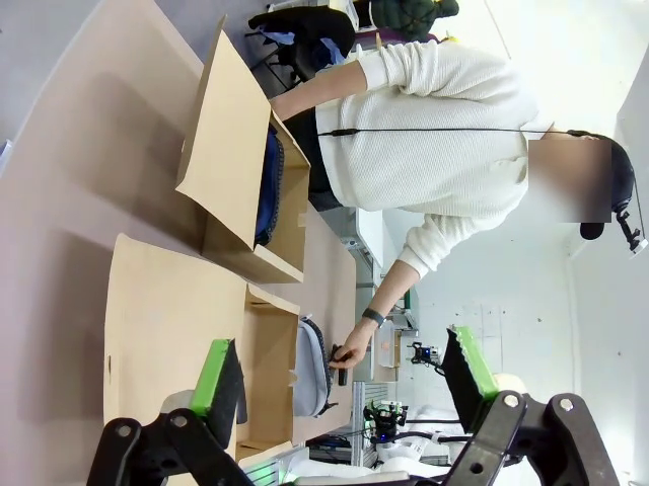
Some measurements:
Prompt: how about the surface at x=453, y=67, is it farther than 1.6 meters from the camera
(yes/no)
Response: no

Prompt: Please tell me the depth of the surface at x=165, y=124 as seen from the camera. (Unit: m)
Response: The surface at x=165, y=124 sits about 0.529 meters away.

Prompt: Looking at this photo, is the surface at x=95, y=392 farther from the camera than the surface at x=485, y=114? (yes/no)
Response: no

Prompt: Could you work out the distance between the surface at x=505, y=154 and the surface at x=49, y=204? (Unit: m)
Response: Approximately 0.884 meters.

